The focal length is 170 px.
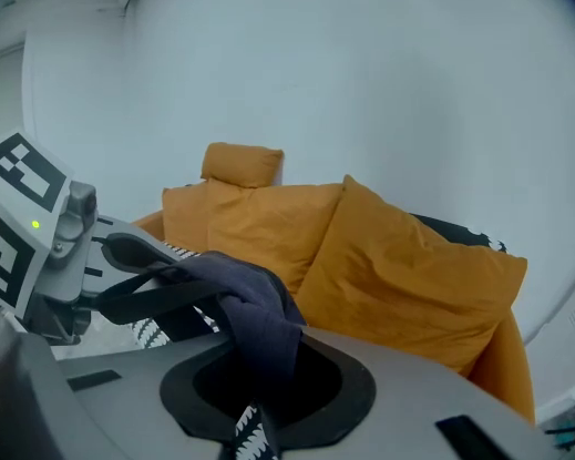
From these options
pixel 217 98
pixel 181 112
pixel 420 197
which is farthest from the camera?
pixel 181 112

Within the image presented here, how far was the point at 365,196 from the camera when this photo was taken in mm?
327

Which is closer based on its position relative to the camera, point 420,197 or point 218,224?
point 420,197

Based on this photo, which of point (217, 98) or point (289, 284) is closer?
point (289, 284)

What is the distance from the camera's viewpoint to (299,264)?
0.440m

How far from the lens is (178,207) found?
73.0 cm

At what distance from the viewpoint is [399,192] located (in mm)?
422

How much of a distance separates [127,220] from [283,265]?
1644 millimetres

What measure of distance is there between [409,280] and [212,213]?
0.577 metres

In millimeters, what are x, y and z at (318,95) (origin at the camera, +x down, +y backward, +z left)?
(-395, -420, -94)

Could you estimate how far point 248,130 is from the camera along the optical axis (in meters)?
0.581

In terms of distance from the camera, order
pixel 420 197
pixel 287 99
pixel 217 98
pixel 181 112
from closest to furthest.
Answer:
pixel 420 197
pixel 287 99
pixel 217 98
pixel 181 112

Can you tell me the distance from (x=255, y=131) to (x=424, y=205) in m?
0.605

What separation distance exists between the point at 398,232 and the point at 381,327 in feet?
0.616

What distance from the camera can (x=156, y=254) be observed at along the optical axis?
131mm

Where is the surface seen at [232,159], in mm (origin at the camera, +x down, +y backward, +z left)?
(-258, -563, 197)

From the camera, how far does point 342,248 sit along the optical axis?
12.81 inches

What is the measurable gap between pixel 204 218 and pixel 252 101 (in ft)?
1.640

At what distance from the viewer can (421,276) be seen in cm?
25.8

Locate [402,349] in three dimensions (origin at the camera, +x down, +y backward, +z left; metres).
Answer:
(0.227, -0.243, -0.226)

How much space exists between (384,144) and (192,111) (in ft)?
2.848

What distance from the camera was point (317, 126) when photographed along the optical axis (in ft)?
1.525

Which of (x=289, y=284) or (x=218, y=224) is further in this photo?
(x=218, y=224)
